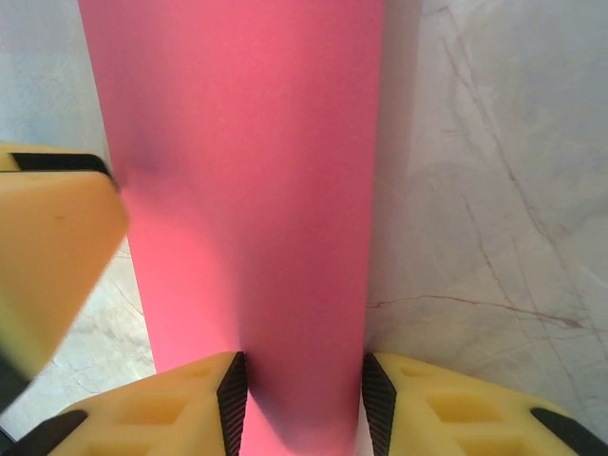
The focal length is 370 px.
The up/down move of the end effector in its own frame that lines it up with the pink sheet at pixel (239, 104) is 62 millimeters up.
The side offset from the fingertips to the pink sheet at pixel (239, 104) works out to 14 millimeters left.
